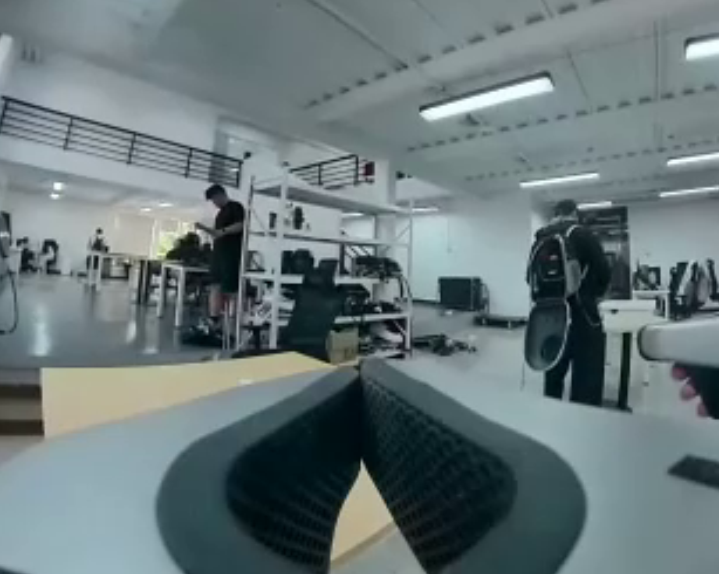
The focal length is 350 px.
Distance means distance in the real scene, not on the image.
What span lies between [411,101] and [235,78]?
1746 millimetres

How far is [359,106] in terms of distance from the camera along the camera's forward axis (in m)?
2.982

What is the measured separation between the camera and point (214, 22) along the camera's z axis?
194.1cm

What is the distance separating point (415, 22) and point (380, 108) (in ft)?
4.734

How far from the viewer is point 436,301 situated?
6484mm

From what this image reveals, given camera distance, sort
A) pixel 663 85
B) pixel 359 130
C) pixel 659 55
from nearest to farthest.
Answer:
pixel 659 55
pixel 663 85
pixel 359 130

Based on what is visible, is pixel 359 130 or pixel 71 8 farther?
pixel 359 130

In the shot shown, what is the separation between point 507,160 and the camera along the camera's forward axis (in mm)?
4861

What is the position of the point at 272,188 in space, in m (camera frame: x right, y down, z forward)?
(-0.798, -0.879, 3.072)

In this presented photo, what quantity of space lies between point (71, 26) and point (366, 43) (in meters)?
2.247

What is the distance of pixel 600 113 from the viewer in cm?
311.4

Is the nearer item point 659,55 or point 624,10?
point 624,10

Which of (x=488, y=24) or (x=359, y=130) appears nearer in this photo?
(x=488, y=24)

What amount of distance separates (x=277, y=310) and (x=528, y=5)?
2.900m

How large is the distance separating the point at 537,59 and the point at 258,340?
3000 mm

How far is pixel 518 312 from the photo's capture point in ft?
19.211

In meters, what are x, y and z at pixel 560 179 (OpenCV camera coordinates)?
(3.065, -1.501, 4.737)

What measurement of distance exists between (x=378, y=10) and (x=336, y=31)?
1.273 ft

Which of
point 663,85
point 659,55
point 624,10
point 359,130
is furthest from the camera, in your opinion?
point 359,130

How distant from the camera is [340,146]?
12.711 feet

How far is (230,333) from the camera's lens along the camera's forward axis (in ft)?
11.115

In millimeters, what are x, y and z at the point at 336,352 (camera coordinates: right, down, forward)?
(-216, 618, 3367)

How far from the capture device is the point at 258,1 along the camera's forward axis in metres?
1.743
